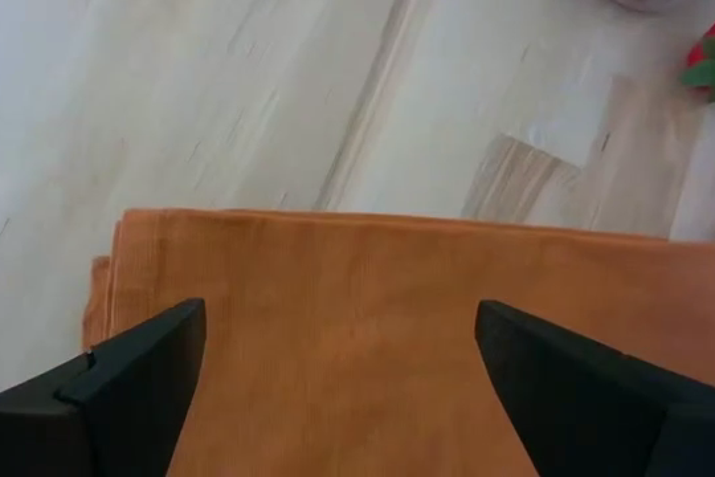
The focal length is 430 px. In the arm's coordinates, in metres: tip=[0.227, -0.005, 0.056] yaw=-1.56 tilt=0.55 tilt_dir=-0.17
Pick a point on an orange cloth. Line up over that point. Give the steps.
Orange cloth: pixel (346, 388)
Where the gripper would land: (318, 320)
Gap right in the image: about 0.011 m
Gap up in the image: about -0.025 m
Image right, in the arm's axes = (cos(yaw), sin(yaw)) = (cos(-1.56), sin(-1.56)) = (0.011, -1.000)
Image up, in the arm's axes = (-sin(yaw), cos(yaw)) = (1.000, 0.011)
Move = gap right * image right + gap up * image up = 0.011 * (0.011, -1.000) + (-0.025) * (1.000, 0.011) = (-0.025, -0.011) m
Target = tip + move = (0.227, -0.005) + (-0.025, -0.011) = (0.202, -0.016) m
Length of the move = sqrt((-0.025)^2 + (-0.011)^2) = 0.027 m
Lined up before moving (within 0.02 m)? 0.027 >= 0.02, so no
